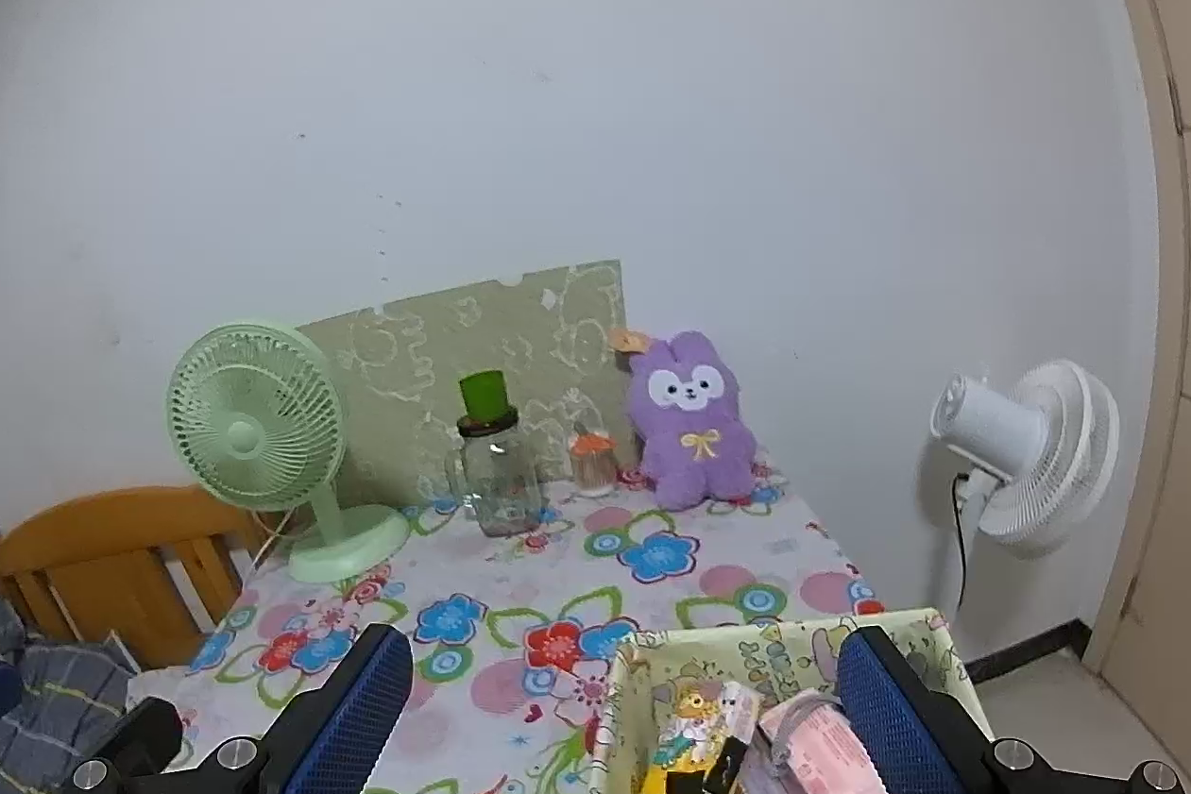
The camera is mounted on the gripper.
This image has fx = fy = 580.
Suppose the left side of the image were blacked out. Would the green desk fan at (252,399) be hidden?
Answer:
Yes.
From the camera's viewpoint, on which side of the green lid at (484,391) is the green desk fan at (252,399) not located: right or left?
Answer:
Right.
